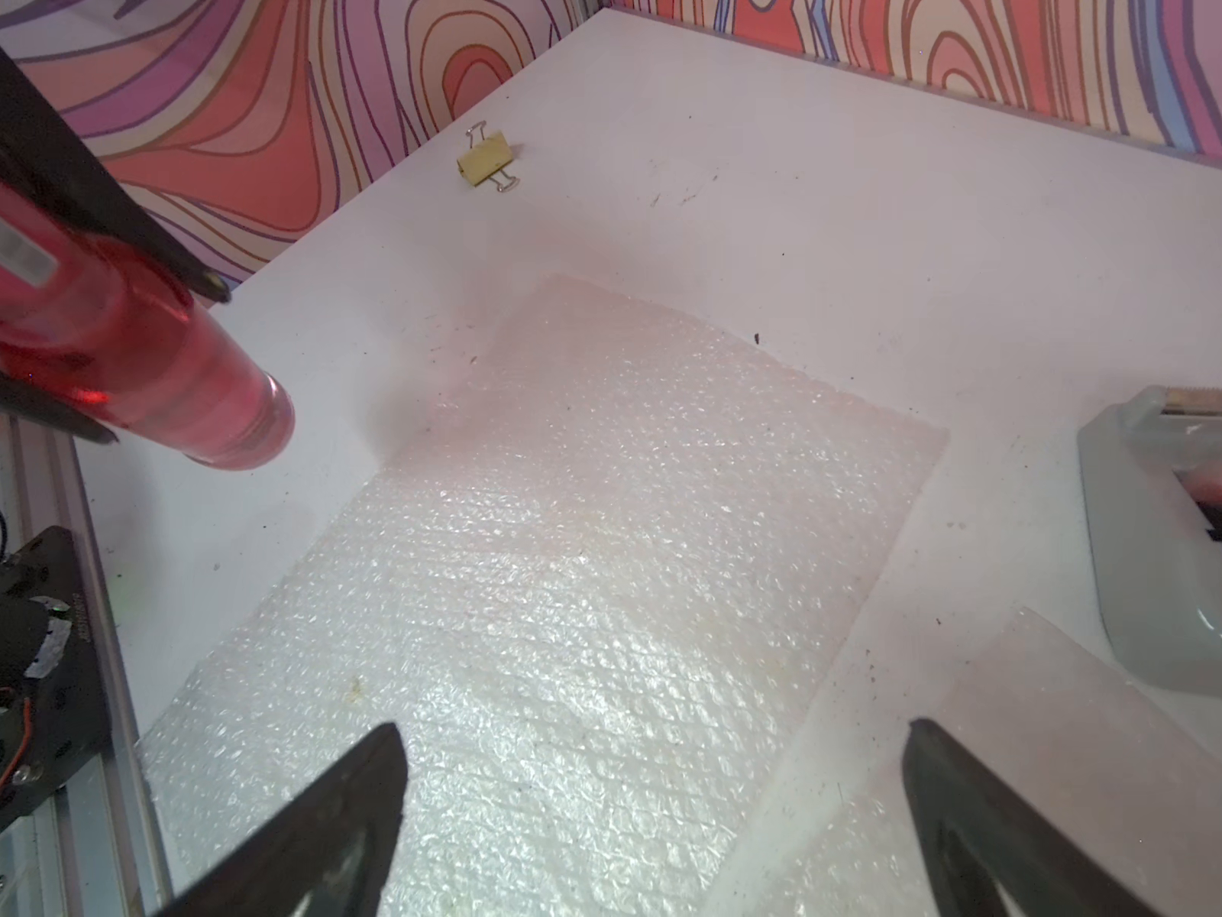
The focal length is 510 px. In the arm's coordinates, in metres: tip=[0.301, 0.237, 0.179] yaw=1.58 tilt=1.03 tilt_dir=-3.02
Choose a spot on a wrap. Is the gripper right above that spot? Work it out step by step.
Wrap: at (608, 555)
Spot straight below the gripper: (728, 784)
Error right in the image ≈ -0.063 m
Error up in the image ≈ 0.106 m
Image right, in the arm's axes = (cos(yaw), sin(yaw)) = (cos(1.58), sin(1.58)) = (-0.009, 1.000)
Image up, in the arm's axes = (-sin(yaw), cos(yaw)) = (-1.000, -0.009)
Move = error right · image right + error up · image up = -0.063 · (-0.009, 1.000) + 0.106 · (-1.000, -0.009) = (-0.105, -0.064) m
Target = tip + move = (0.301, 0.237) + (-0.105, -0.064) = (0.196, 0.173) m
Length of the move = √((-0.105)² + (-0.064)²) = 0.123 m
Lined up (within 0.02 m)? 0.123 ≥ 0.02, so no
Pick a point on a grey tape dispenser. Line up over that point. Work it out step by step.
Grey tape dispenser: at (1188, 555)
Spot straight below the gripper: (728, 784)
Error right in the image ≈ 0.184 m
Error up in the image ≈ 0.069 m
Image right, in the arm's axes = (cos(yaw), sin(yaw)) = (cos(1.58), sin(1.58)) = (-0.009, 1.000)
Image up, in the arm's axes = (-sin(yaw), cos(yaw)) = (-1.000, -0.009)
Move = error right · image right + error up · image up = 0.184 · (-0.009, 1.000) + 0.069 · (-1.000, -0.009) = (-0.071, 0.183) m
Target = tip + move = (0.301, 0.237) + (-0.071, 0.183) = (0.230, 0.420) m
Length of the move = √((-0.071)² + 0.183²) = 0.196 m
Lined up to begin with (within 0.02 m)? 0.196 ≥ 0.02, so no
